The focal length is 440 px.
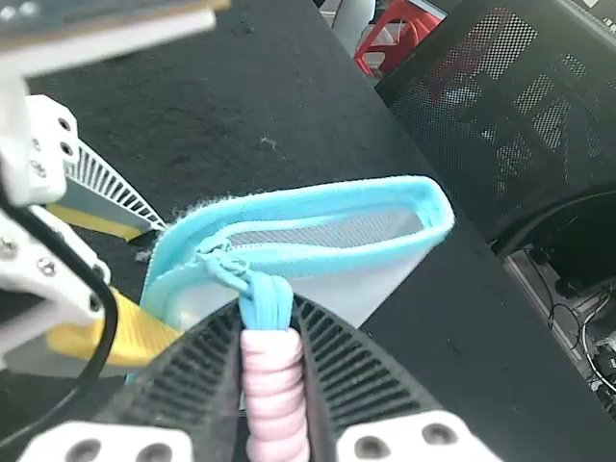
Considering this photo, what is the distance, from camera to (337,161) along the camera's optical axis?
0.479m

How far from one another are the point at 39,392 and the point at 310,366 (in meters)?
0.257

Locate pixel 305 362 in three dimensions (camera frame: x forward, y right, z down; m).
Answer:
(0.100, 0.001, 0.031)

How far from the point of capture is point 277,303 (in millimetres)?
111

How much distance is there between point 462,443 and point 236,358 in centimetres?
5.0

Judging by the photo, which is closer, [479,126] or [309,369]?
[309,369]

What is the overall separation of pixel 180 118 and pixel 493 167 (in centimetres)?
46.0

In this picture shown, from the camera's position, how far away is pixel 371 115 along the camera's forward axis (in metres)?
0.542

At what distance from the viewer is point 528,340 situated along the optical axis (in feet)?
1.474

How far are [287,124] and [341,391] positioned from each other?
418mm

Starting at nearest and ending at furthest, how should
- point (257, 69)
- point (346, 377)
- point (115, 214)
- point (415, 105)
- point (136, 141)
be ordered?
point (346, 377) < point (115, 214) < point (136, 141) < point (257, 69) < point (415, 105)

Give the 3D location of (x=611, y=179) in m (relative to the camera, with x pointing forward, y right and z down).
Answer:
(0.565, 0.400, -0.060)

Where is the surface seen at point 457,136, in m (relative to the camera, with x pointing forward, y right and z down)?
(0.660, 0.234, -0.136)

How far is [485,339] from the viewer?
430mm

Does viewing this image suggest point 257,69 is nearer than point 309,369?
No

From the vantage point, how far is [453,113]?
0.649 metres

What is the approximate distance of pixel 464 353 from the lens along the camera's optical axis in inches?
16.20

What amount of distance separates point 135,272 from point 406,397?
0.957 feet

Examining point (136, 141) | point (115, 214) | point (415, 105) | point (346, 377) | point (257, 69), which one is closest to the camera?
point (346, 377)

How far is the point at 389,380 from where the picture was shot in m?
0.088

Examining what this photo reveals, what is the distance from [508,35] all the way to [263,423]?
61.5cm

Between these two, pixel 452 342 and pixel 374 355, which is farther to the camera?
pixel 452 342

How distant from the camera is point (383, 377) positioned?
8.9cm
